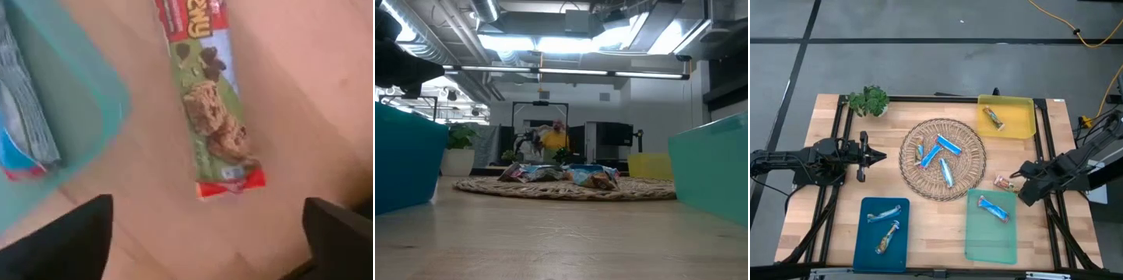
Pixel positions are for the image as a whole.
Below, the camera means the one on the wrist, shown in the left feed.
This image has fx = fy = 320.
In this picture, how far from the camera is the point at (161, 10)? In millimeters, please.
166 mm
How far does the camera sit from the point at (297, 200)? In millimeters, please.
193 mm
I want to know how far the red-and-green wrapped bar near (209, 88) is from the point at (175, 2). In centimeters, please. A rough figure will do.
5 cm
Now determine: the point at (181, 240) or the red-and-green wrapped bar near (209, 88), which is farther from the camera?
The point at (181, 240)
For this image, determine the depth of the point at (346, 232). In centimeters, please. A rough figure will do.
8 cm
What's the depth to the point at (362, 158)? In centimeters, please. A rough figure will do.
18 cm
